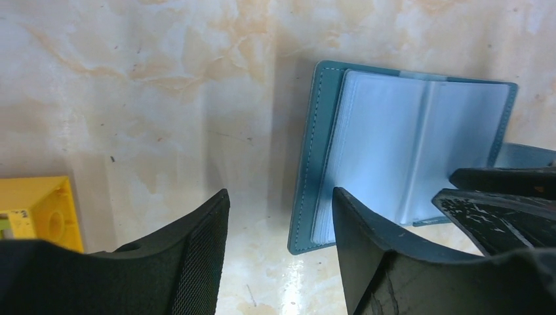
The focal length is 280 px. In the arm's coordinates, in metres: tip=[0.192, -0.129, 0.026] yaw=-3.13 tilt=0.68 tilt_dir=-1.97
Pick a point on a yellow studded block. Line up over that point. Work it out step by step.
Yellow studded block: pixel (37, 206)
Going straight down, the gripper lands at: (274, 184)
Gap right in the image ~ -0.100 m
Gap up in the image ~ 0.013 m (as if seen from straight overhead; perspective puts the point's pixel below the landing spot)
Image right, in the arm's axes = (cos(yaw), sin(yaw)) = (cos(-3.13), sin(-3.13)) = (-1.000, -0.012)
Image up, in the arm's axes = (-sin(yaw), cos(yaw)) = (0.012, -1.000)
Move = gap right * image right + gap up * image up = -0.100 * (-1.000, -0.012) + 0.013 * (0.012, -1.000) = (0.100, -0.012) m
Goal = tip + move = (0.192, -0.129) + (0.100, -0.012) = (0.292, -0.141) m
Length of the move = sqrt(0.100**2 + (-0.012)**2) = 0.101 m
Lined up before moving (within 0.02 m)? 0.101 >= 0.02, so no
